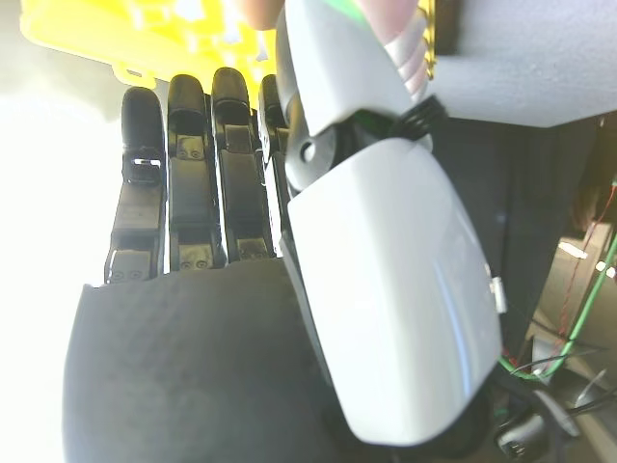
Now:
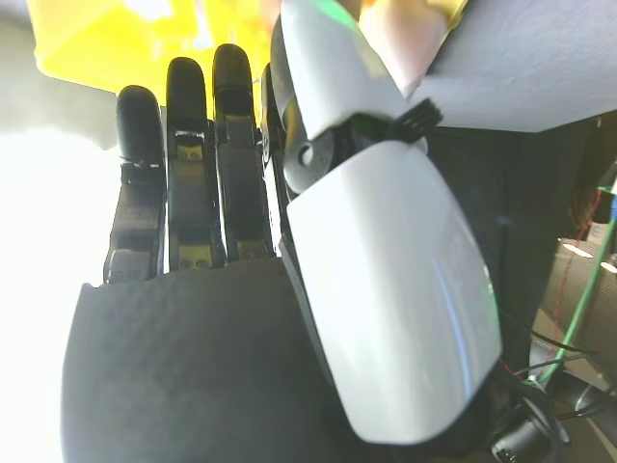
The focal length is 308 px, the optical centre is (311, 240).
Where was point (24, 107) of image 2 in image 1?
[22, 73]
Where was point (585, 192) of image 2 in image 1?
[588, 192]
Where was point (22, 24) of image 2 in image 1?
out of view
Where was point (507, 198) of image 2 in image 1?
[511, 194]
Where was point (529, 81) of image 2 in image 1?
[551, 70]
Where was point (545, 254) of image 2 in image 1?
[545, 252]
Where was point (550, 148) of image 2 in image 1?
[558, 145]
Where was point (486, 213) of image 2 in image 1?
[489, 209]
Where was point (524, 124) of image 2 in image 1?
[536, 119]
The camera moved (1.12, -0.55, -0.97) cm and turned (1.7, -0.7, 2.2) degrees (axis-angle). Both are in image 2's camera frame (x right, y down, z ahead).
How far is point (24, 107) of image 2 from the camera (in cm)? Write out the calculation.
In image 1: (22, 73)
Lens distortion: too large to triangulate
Estimated depth ≈ 27.6 cm
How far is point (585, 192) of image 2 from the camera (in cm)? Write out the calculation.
In image 1: (588, 192)
Lens distortion: too large to triangulate
Estimated depth ≈ 85.5 cm
